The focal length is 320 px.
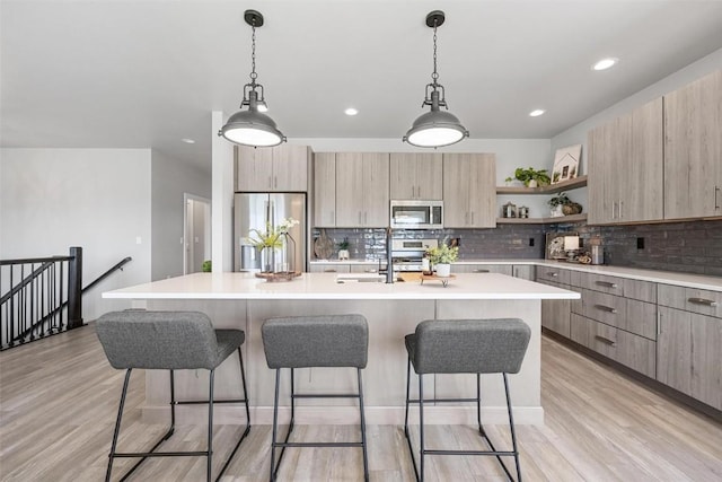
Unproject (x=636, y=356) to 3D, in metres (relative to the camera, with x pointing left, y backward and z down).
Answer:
(-2.19, -2.57, 0.91)

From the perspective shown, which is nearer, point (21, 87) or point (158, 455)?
point (158, 455)

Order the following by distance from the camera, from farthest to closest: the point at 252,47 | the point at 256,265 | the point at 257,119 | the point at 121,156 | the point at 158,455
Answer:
the point at 121,156, the point at 256,265, the point at 252,47, the point at 257,119, the point at 158,455

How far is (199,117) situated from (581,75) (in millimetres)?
3929

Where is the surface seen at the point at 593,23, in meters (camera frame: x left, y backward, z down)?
(-1.54, -2.14, -1.44)

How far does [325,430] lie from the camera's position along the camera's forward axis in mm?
1966

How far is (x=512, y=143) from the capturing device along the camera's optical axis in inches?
184

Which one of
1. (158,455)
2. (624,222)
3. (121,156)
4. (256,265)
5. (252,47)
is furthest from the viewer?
(121,156)

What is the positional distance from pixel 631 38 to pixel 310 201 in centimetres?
334

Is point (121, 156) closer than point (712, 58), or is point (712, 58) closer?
point (712, 58)

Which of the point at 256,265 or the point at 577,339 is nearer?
the point at 577,339

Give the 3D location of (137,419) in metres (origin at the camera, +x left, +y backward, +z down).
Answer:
(1.46, -2.11, 1.16)

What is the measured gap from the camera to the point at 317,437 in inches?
74.8

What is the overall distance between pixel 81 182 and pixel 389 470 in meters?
5.97

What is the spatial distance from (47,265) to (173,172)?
2.27m

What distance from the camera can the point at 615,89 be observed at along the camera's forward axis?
3.14m

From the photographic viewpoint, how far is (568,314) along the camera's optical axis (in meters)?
3.40

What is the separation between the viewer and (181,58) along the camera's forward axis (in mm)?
2543

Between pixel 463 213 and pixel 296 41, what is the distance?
117 inches

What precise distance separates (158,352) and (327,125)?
10.9 feet

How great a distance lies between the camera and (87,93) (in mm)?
3135

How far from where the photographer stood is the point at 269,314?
201 cm

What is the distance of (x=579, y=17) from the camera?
208 centimetres
